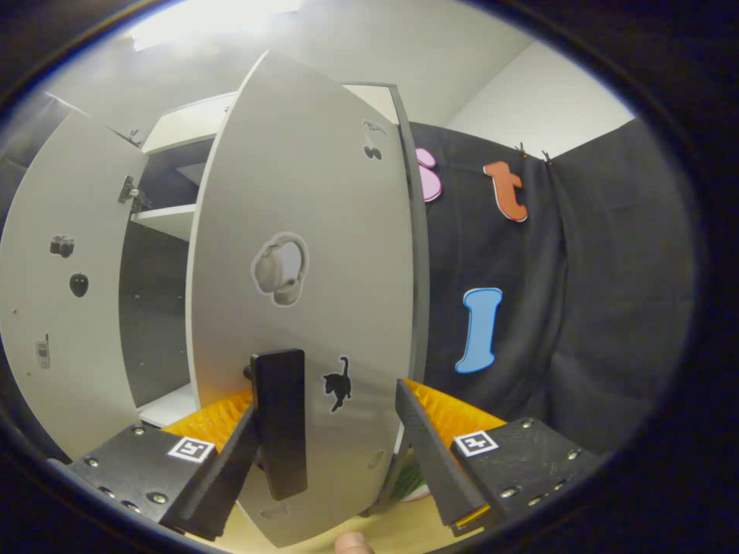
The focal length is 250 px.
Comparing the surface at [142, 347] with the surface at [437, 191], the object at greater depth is the surface at [437, 191].
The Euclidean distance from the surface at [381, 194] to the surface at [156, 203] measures 46.6 cm.
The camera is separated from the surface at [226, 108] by 31.5 cm.
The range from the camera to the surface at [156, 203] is 35.5 cm.
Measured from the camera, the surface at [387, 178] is 28.7 cm away.
